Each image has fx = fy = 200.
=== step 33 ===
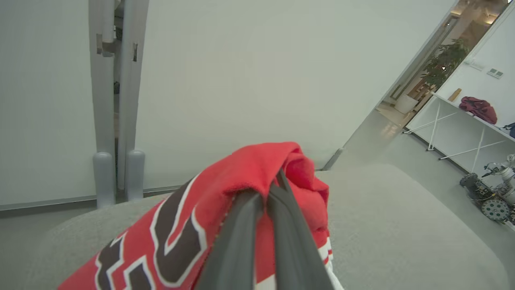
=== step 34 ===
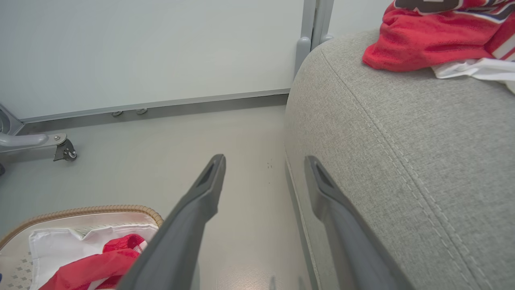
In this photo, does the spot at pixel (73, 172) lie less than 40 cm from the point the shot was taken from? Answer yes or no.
no

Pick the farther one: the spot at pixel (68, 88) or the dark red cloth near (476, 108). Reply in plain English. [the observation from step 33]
The dark red cloth near (476, 108) is deeper.

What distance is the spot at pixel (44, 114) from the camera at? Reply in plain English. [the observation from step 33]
36.5 cm or so.

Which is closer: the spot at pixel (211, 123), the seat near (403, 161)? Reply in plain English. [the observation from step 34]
The seat near (403, 161) is closest.

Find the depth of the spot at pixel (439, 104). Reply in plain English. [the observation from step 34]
It's roughly 16.4 cm from the lens.

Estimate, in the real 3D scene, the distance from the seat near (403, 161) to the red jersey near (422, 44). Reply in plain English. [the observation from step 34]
They're about 10.9 cm apart.

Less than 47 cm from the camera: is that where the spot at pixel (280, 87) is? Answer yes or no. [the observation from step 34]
no

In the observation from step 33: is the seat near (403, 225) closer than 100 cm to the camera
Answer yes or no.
yes

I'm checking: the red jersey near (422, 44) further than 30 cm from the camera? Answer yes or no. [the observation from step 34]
no

